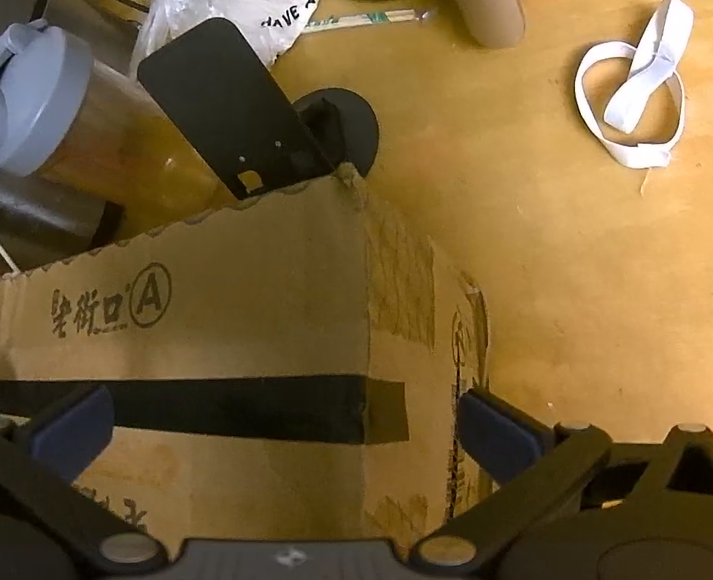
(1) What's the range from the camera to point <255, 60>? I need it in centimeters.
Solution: 24.4 centimeters
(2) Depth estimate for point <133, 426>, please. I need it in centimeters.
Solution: 16.5 centimeters
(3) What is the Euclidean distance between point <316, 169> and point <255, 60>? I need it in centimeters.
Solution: 7.4 centimeters
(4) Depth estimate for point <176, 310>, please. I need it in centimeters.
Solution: 16.6 centimeters
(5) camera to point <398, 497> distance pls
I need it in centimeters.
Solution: 14.6 centimeters
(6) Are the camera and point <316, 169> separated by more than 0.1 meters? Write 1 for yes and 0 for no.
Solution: 1
